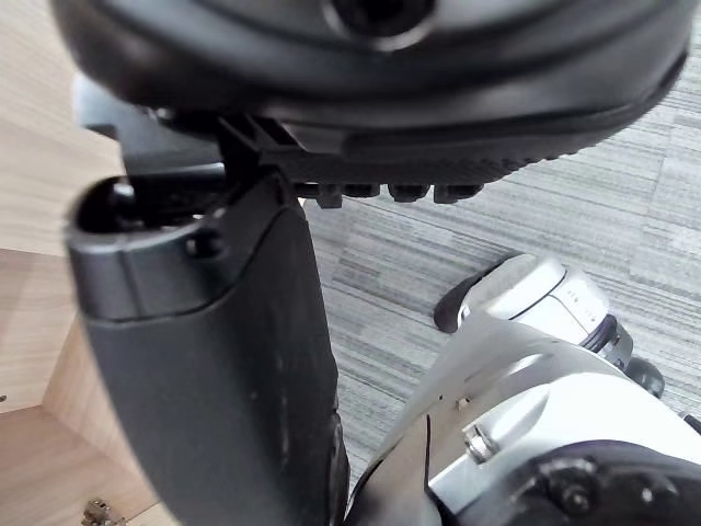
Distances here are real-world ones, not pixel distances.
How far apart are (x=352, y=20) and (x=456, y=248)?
0.593 meters

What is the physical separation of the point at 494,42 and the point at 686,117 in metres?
0.787

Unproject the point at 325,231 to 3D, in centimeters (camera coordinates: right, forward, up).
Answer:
(-6.4, 65.6, 7.4)

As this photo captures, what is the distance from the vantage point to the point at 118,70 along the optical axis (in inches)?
1.65

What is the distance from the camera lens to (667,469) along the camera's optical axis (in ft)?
0.200

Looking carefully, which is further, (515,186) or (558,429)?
(515,186)

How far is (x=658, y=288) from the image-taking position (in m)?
0.529

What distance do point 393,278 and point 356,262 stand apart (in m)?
0.079

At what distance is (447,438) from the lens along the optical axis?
0.094 m

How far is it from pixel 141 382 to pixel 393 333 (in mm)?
574

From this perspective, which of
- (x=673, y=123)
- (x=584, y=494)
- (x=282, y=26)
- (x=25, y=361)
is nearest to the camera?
(x=282, y=26)

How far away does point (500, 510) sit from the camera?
0.074 m

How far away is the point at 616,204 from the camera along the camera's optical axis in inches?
22.03

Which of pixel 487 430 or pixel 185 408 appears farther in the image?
pixel 487 430

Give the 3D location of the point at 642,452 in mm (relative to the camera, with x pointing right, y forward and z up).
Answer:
(61, 70, -39)

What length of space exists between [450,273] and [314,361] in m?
0.555

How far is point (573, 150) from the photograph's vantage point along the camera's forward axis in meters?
0.059

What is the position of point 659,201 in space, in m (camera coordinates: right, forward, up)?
(0.503, 0.546, 0.113)

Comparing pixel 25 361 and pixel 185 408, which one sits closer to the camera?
pixel 185 408

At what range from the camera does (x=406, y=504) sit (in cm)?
8.5

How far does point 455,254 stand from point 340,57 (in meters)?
0.589

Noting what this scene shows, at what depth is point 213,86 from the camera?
0.043 metres

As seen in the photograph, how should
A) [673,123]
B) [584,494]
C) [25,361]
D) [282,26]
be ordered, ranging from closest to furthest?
[282,26] < [584,494] < [673,123] < [25,361]
